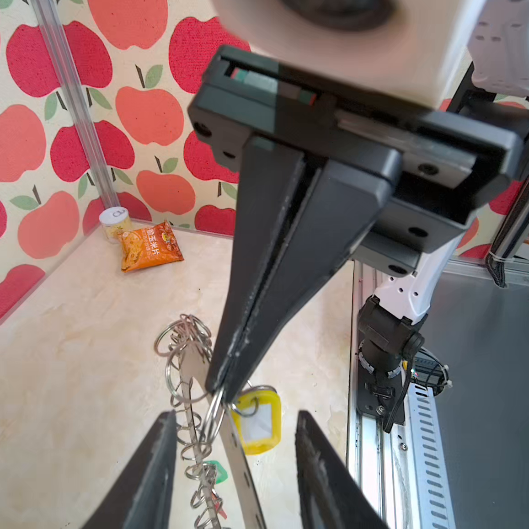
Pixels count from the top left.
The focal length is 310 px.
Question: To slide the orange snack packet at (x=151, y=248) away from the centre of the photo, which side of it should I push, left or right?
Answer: right

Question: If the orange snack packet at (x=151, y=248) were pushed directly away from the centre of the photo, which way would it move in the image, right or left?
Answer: left

